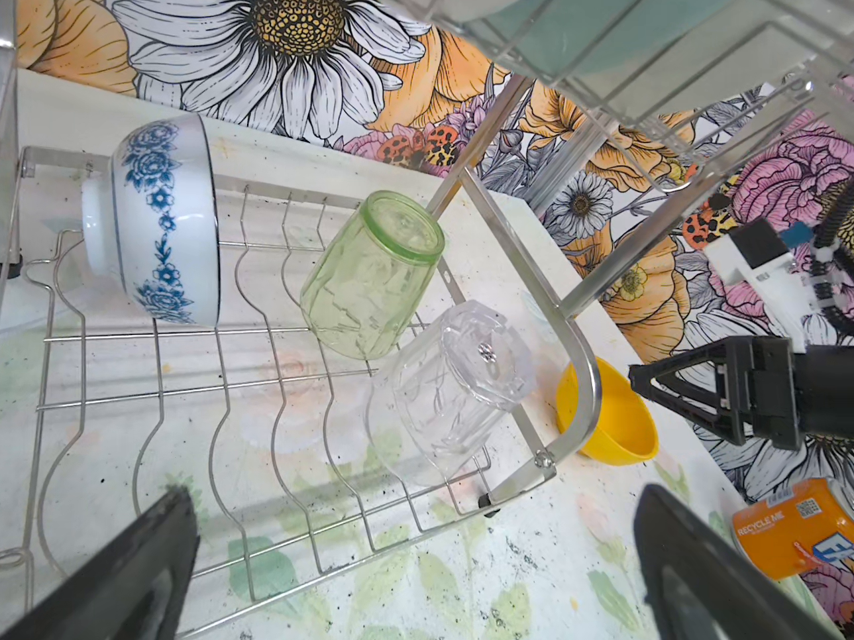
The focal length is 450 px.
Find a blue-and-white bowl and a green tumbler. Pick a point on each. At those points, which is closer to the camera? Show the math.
Blue-and-white bowl: pixel (163, 222), depth ≈ 21.2 cm
Green tumbler: pixel (370, 277), depth ≈ 28.9 cm
Comparison: 21.2 < 28.9
Closer: blue-and-white bowl
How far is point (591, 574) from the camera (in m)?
0.38
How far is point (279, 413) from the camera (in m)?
0.32
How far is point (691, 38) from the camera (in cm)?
12.9
